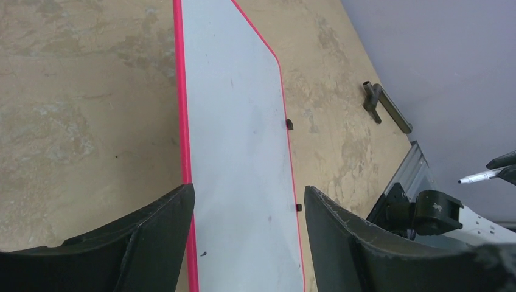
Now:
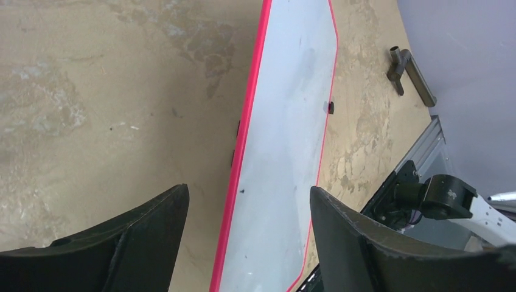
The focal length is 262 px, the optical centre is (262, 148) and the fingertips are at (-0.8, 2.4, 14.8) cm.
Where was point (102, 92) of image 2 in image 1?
[109, 124]
